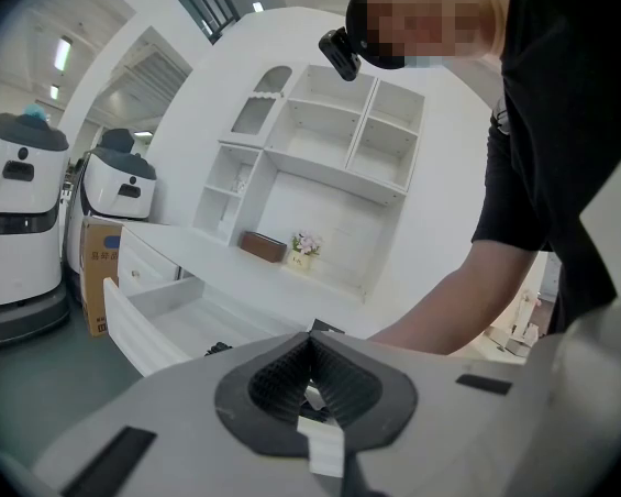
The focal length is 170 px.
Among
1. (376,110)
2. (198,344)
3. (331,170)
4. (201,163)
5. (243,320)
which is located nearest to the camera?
(198,344)

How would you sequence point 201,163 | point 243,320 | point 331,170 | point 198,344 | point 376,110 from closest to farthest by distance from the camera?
point 198,344 → point 243,320 → point 331,170 → point 376,110 → point 201,163

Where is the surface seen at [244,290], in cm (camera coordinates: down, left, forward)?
(11.5, 17.7, 41.9)

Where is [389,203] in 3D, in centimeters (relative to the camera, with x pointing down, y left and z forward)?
(-23.5, -42.1, 81.6)

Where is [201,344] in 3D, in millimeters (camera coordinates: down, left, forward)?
(228, 253, 314)

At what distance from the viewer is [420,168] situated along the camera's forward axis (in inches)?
33.86

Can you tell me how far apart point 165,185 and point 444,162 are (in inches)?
86.17

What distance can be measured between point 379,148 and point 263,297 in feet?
3.255

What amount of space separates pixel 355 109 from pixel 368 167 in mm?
436

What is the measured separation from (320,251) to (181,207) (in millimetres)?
1150

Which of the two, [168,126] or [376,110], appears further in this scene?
[168,126]

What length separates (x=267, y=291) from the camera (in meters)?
0.468

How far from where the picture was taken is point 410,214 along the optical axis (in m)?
0.882

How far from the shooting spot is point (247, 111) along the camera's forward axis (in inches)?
28.50

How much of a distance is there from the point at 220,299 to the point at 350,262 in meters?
0.682

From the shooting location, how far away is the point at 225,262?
561 millimetres

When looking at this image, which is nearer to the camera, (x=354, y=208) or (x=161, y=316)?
(x=161, y=316)

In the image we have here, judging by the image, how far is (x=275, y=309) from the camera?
1.266 ft

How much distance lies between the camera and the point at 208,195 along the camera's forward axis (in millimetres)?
830

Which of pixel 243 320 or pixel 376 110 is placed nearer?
pixel 243 320

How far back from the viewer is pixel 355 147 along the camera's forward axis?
66.3cm

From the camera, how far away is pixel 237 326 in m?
0.438

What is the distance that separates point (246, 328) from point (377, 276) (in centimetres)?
56.7
